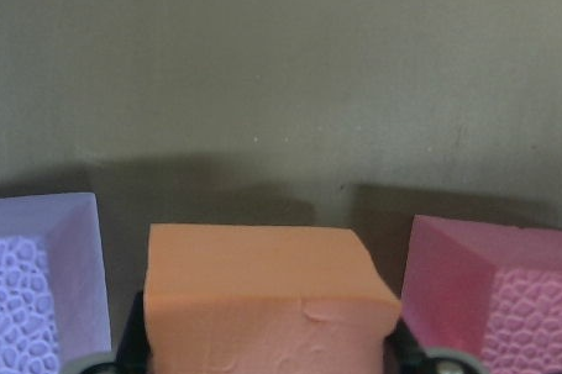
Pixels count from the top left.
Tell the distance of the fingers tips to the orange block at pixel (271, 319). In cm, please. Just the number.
2.8
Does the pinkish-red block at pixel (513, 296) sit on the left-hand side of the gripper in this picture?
no
